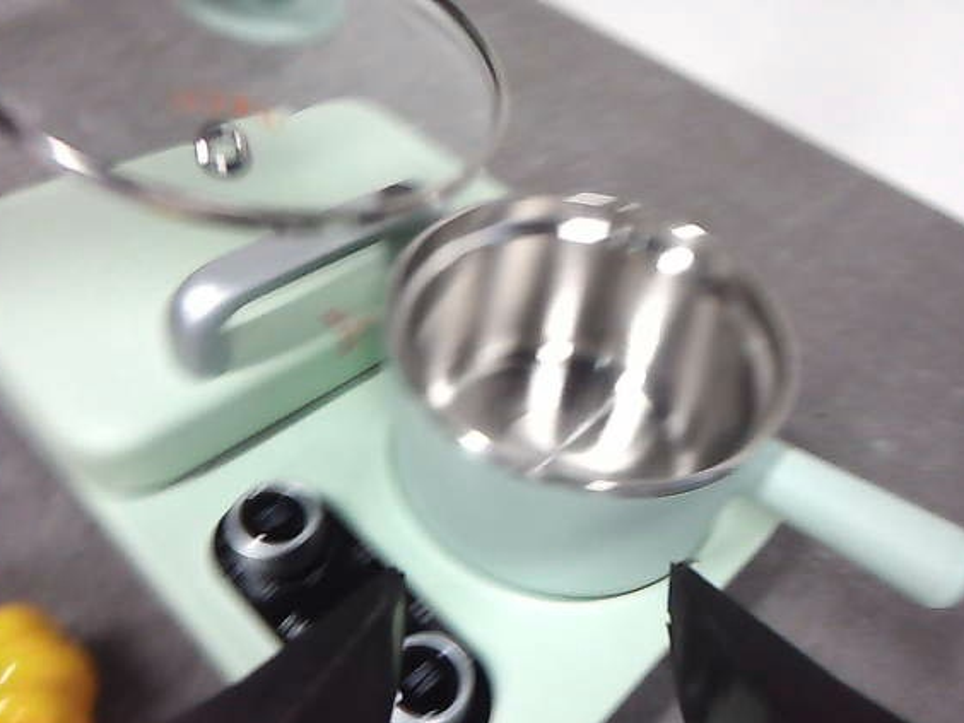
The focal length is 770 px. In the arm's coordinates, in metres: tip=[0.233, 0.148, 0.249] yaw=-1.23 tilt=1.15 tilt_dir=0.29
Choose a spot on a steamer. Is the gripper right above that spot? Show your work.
Steamer: at (581, 392)
Where the gripper would land: below the image
Gap right in the image ≈ 0.039 m
Gap up in the image ≈ 0.196 m
Image right, in the arm's axes = (cos(yaw), sin(yaw)) = (cos(-1.23), sin(-1.23)) = (0.334, -0.942)
Image up, in the arm's axes = (-sin(yaw), cos(yaw)) = (0.942, 0.334)
Move = gap right × image right + gap up × image up = 0.039 × (0.334, -0.942) + 0.196 × (0.942, 0.334) = (0.198, 0.029) m
New position = tip + move = (0.233, 0.148) + (0.198, 0.029) = (0.431, 0.177) m
Length of the move = √(0.198² + 0.029²) = 0.200 m
Lined up (within 0.02 m)? 0.200 ≥ 0.02, so no
